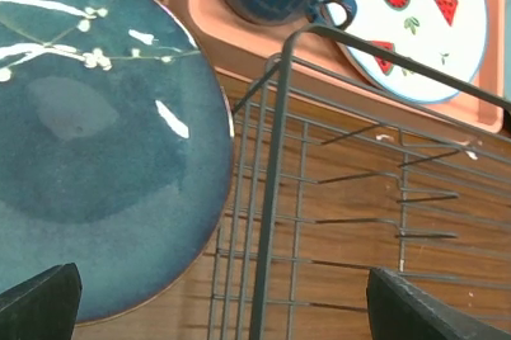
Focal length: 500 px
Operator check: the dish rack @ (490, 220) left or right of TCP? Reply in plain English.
The side of the gripper that the dish rack @ (490, 220) is on is the right.
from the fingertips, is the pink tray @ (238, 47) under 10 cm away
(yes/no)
No
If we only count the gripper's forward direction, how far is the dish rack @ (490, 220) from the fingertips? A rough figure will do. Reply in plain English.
In the pointing direction, the distance still to close between the jaws and the dish rack @ (490, 220) is 24 cm.
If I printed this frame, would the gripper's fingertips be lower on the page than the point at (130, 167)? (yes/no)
Yes.
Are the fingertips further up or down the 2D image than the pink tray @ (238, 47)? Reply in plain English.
The fingertips are further down in the 2D image.
